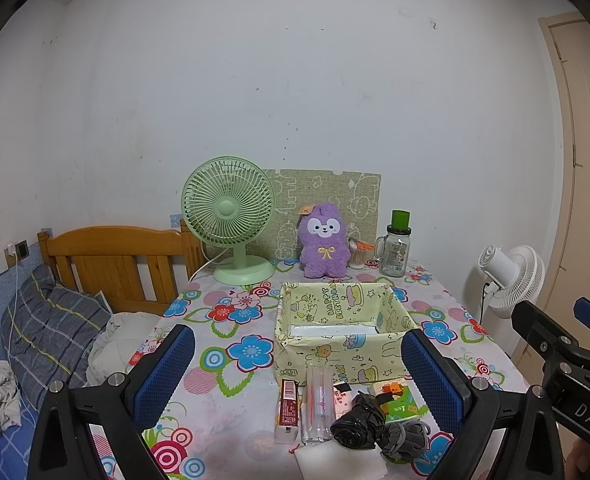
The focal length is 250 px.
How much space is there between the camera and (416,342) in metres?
0.09

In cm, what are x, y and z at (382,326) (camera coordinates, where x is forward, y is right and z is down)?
(40.6, 15.6, 15.2)

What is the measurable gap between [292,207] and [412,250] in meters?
0.44

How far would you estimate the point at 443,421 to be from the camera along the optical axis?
0.189ft

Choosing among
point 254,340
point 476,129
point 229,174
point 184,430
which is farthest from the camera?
point 476,129

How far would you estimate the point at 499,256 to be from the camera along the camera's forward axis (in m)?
0.64

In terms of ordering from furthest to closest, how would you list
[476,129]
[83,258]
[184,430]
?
[83,258] > [476,129] > [184,430]

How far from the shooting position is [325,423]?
226 mm

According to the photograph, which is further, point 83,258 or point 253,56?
point 83,258

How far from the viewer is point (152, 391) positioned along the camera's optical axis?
63 mm

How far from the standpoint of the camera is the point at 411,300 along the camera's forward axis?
54.8cm

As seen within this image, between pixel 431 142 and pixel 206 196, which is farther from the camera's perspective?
pixel 431 142

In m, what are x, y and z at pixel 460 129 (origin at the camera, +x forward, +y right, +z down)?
(0.674, 0.578, -0.398)

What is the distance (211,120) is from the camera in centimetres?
67.6

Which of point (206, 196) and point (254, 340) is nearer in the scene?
point (254, 340)

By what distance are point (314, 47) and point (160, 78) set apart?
0.51 meters

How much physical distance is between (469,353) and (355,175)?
1.908 ft

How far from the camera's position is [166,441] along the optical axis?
0.671ft

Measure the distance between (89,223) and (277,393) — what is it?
0.97 metres

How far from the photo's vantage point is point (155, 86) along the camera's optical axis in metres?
0.62

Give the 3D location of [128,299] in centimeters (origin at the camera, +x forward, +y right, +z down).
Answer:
(82.3, -67.5, 22.9)

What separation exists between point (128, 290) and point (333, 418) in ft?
3.00
